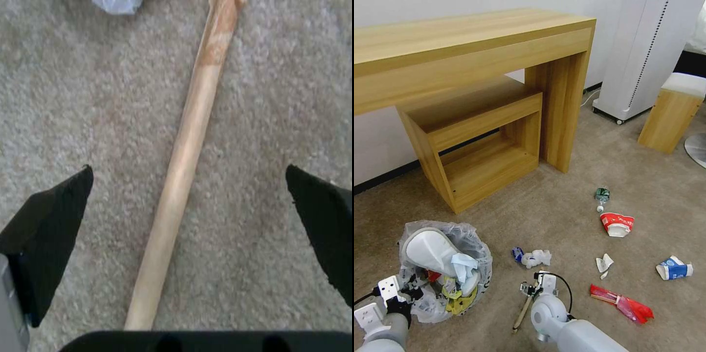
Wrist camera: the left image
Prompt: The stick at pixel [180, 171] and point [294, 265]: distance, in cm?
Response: about 7.3 cm

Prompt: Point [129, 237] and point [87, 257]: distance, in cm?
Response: about 2.8 cm

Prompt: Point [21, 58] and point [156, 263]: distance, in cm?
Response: about 14.4 cm

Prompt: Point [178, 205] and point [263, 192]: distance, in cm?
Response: about 4.9 cm

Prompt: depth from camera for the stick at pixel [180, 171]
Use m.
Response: about 0.129 m

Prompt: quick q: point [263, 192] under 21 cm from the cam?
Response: yes

